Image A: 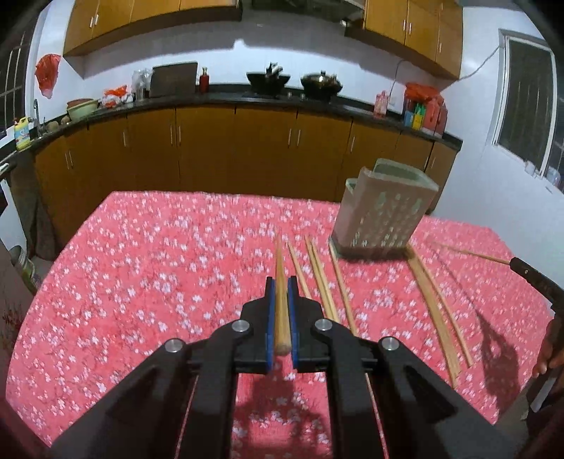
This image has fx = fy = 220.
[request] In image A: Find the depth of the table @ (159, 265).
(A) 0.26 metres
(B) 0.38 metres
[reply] (A) 0.26 metres
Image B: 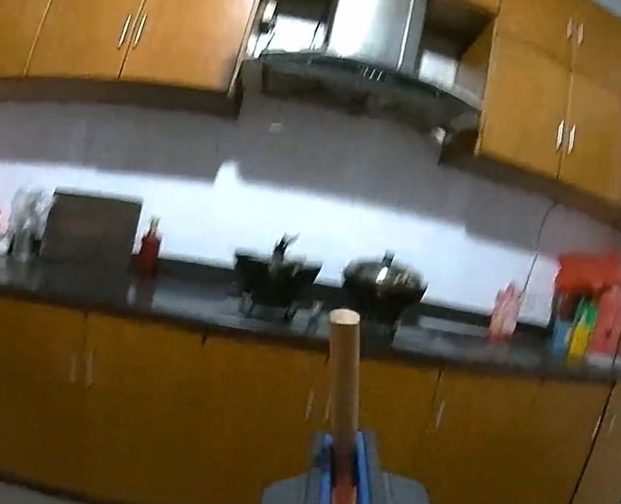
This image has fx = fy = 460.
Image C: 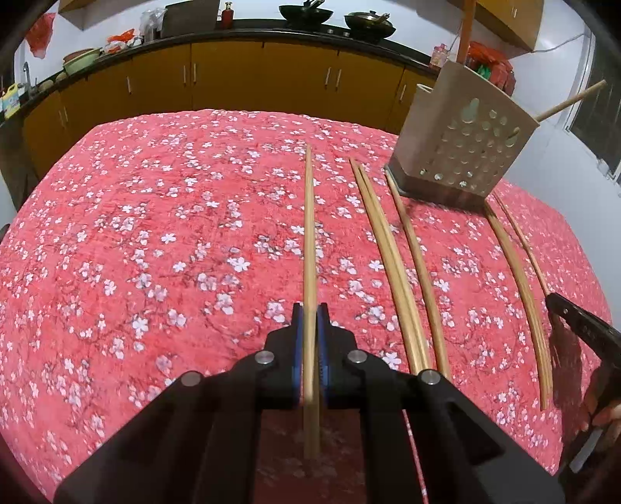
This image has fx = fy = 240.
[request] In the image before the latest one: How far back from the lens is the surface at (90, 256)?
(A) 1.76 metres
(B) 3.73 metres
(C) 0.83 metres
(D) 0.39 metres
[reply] (A) 1.76 metres
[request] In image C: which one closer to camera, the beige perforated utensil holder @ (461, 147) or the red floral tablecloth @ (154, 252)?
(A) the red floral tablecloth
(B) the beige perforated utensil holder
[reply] (A) the red floral tablecloth
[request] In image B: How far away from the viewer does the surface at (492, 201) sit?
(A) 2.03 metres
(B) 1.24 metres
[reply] (A) 2.03 metres
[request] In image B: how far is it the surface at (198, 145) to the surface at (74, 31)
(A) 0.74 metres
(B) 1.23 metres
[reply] (A) 0.74 metres
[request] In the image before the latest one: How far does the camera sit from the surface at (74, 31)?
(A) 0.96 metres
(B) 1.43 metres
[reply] (B) 1.43 metres
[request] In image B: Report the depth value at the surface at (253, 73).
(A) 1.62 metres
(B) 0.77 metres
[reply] (A) 1.62 metres
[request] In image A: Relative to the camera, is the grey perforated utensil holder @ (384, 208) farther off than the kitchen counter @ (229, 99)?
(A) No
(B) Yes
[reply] (A) No
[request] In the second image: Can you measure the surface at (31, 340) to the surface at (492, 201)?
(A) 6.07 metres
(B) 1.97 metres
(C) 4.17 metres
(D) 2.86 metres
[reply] (B) 1.97 metres
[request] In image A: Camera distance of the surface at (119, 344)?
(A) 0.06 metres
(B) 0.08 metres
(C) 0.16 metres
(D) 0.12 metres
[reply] (C) 0.16 metres
